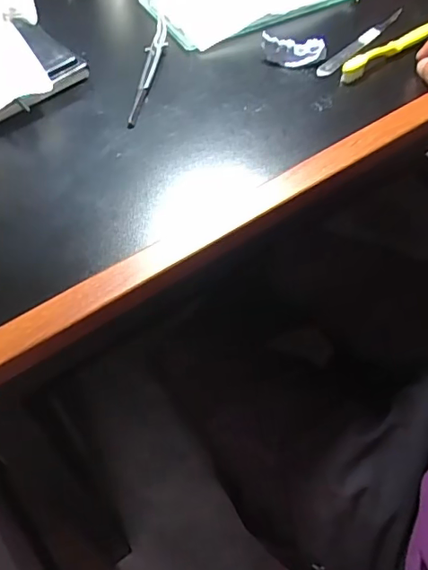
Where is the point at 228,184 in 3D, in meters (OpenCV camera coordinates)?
(0.011, -0.075, 0.391)

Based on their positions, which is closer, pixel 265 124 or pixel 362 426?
pixel 265 124

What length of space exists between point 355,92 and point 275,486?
15.37 inches

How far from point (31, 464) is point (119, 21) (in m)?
0.786

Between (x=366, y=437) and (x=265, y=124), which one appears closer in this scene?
(x=265, y=124)

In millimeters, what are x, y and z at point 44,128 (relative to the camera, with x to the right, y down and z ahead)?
(-138, -127, 426)

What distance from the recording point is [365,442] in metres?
0.514

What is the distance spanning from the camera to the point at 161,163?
402 mm

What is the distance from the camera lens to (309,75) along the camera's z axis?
0.468 meters

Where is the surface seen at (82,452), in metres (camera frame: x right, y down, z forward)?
(-0.257, 0.329, 1.008)

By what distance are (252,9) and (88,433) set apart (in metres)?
0.796

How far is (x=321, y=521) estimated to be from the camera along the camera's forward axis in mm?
514

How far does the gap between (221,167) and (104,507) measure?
81.5cm

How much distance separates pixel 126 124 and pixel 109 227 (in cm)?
10.4

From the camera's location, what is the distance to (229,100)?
1.475 feet

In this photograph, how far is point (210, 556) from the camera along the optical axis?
0.986m

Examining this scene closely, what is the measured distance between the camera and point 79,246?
0.357 meters

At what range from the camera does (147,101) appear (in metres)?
0.441

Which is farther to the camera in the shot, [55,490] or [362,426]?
[55,490]

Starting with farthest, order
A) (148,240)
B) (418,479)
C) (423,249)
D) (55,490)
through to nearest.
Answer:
(423,249) > (55,490) > (418,479) > (148,240)

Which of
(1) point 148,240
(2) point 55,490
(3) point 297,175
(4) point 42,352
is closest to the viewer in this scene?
(4) point 42,352

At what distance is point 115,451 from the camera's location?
1.027 metres

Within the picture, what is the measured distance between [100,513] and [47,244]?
0.787 m
